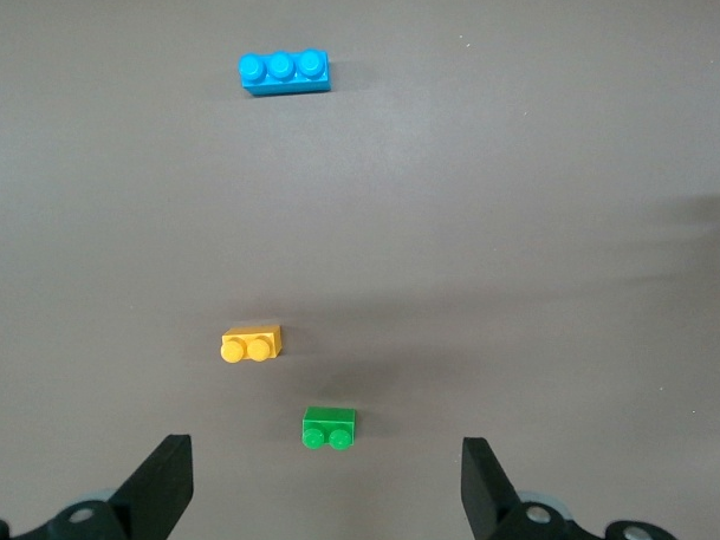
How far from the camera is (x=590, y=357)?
57.1 cm

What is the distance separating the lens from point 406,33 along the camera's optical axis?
0.52 metres

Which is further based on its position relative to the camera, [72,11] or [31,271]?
[31,271]

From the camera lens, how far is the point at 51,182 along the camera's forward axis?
0.56 m

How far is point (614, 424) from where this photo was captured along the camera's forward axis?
58.4cm

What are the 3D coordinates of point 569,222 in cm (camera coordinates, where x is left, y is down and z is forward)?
(-25.0, -5.7, 54.7)

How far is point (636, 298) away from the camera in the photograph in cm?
55.8

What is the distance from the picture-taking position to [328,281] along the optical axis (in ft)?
1.86

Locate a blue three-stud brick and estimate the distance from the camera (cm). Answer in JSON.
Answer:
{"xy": [283, 71], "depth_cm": 48.5}

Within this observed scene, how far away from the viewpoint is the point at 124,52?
530mm

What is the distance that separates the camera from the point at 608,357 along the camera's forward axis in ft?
1.87

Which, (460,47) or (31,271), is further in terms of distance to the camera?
(31,271)

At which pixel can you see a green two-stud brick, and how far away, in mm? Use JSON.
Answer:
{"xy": [329, 428], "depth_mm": 549}

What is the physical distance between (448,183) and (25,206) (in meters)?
0.52

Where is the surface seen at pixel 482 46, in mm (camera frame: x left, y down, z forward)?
(-139, -254, 520)

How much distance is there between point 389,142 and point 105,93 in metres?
0.34

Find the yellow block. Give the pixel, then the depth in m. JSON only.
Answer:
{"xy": [251, 343], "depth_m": 0.525}

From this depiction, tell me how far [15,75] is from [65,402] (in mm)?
411

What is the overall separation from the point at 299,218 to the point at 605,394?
17.51 inches
